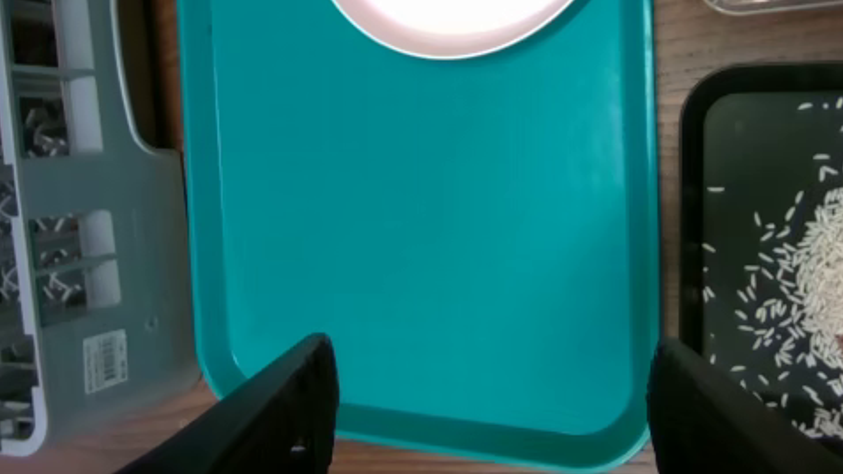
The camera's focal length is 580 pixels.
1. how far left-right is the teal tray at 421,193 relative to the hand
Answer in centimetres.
Left 4.2 centimetres.
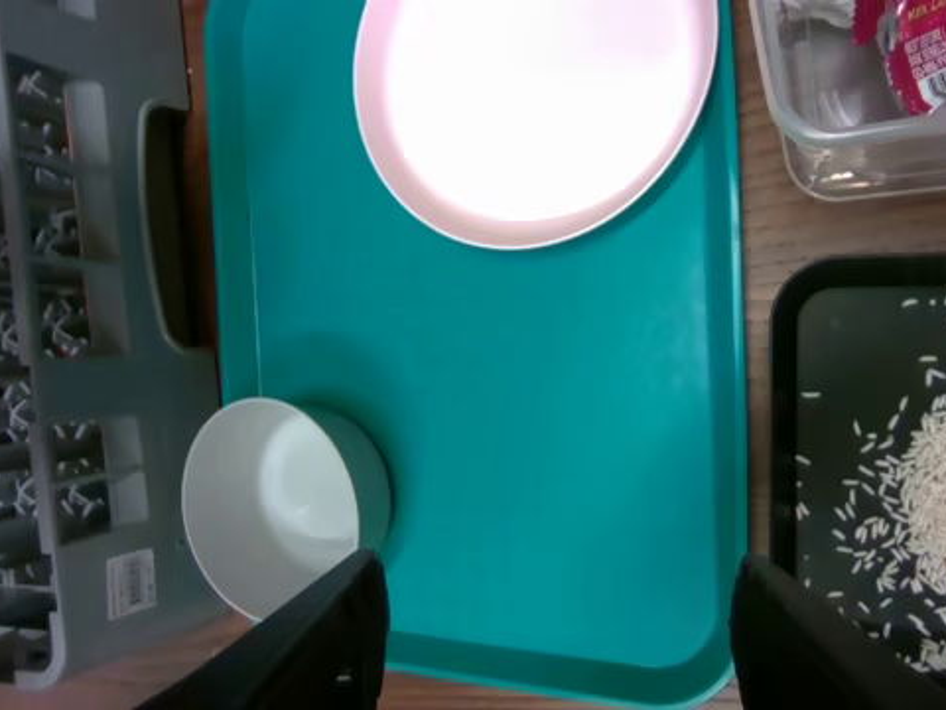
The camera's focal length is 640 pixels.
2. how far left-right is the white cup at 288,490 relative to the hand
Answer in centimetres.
Left 16.2 centimetres.
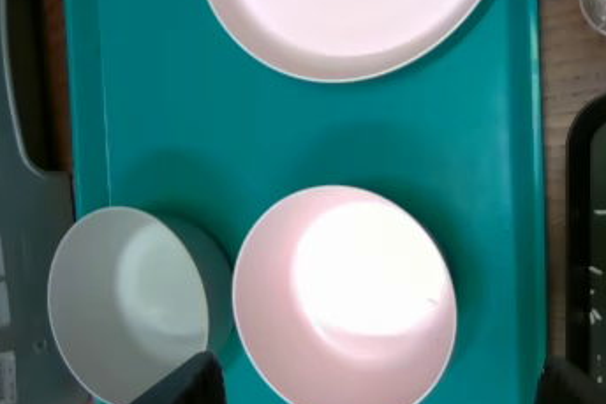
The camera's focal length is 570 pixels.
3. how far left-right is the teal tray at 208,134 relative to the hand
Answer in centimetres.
Left 10.8 centimetres.
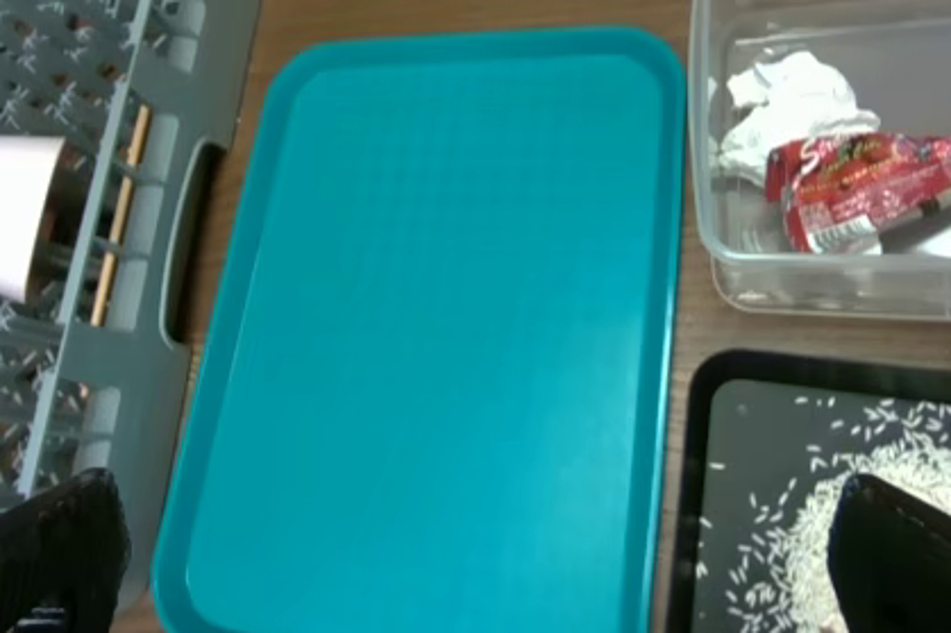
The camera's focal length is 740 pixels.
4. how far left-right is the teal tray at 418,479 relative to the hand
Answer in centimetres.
Left 3.5 centimetres.
